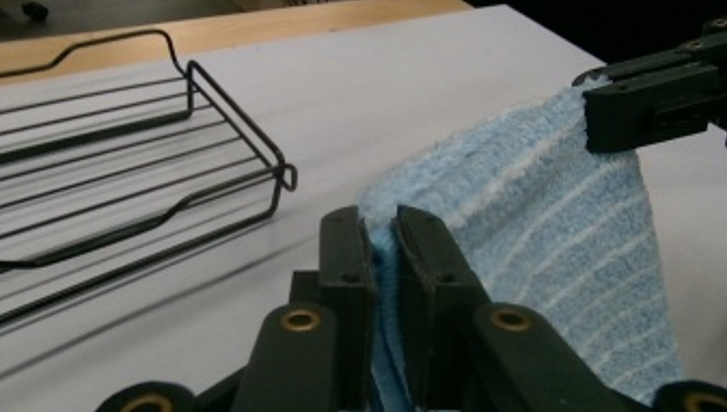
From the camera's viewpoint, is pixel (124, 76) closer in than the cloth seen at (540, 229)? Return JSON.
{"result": false}

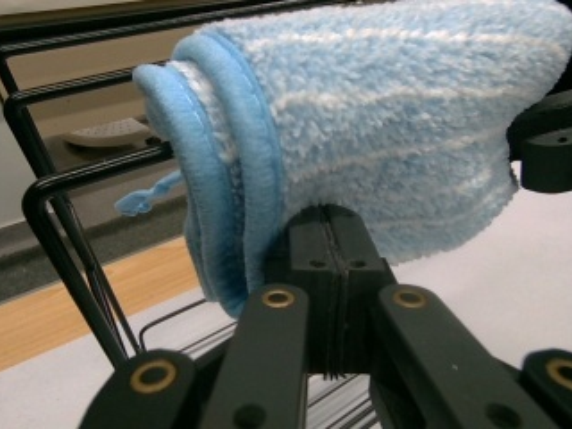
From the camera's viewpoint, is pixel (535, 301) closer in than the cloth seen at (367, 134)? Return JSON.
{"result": false}

